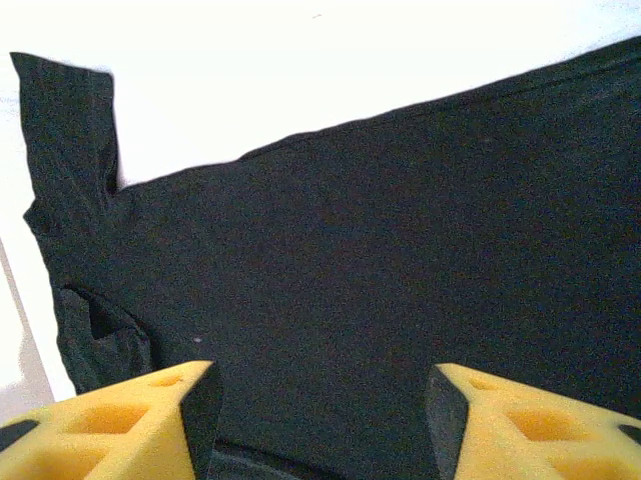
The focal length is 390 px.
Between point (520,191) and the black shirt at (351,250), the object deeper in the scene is the black shirt at (351,250).
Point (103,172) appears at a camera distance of 0.382 m.
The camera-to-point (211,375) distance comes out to 0.087 m.
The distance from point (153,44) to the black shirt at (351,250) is 0.227 m.
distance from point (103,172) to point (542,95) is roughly 0.374 m
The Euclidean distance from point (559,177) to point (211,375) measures 0.163 m.
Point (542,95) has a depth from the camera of 0.167 m.
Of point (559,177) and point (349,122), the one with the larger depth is point (349,122).
